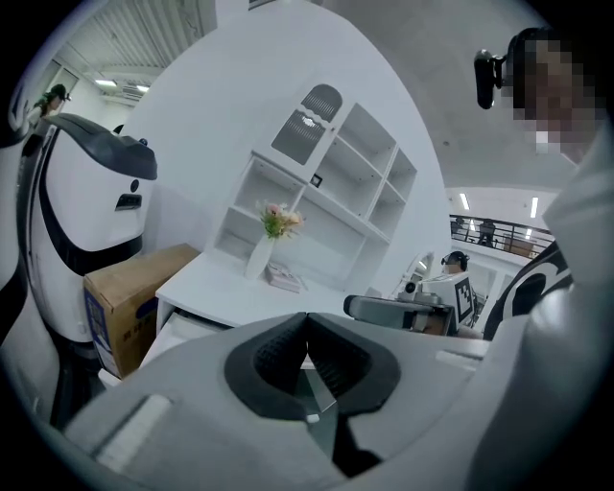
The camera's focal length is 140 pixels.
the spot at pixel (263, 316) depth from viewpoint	422 millimetres
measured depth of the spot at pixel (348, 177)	1015 millimetres
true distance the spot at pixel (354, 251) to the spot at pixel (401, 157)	844 millimetres
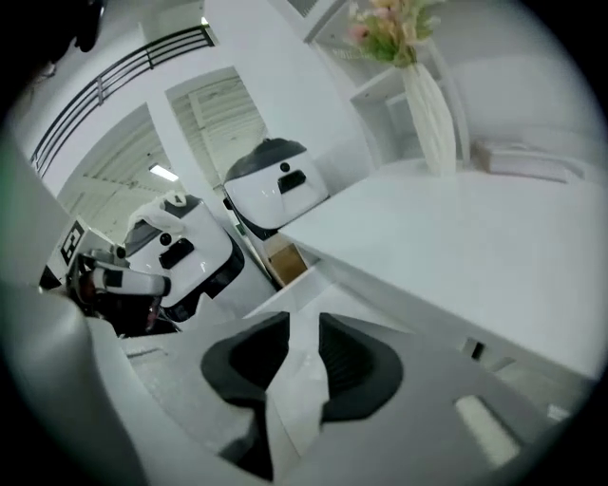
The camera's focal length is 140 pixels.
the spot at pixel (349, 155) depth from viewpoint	741 millimetres
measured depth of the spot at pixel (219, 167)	3190 millimetres
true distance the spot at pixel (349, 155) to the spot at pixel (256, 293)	975 millimetres
